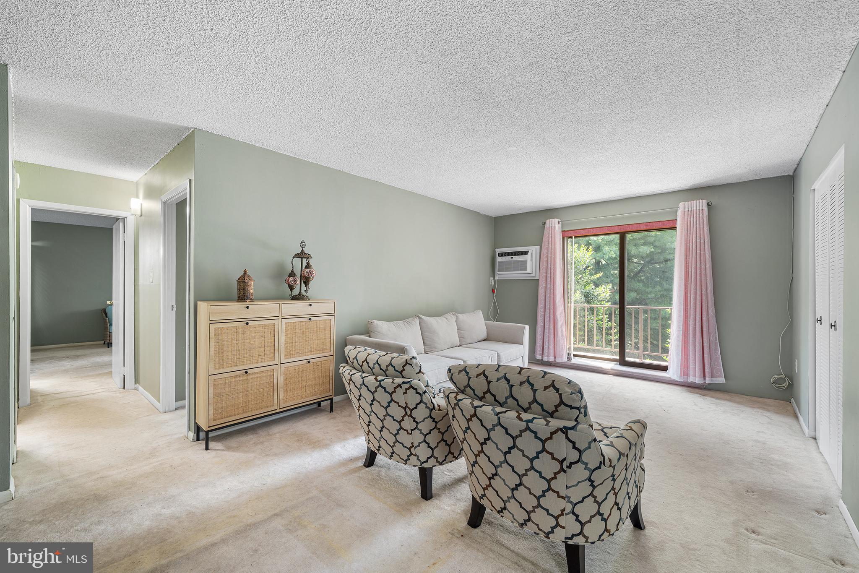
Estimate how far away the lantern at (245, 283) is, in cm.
277.0
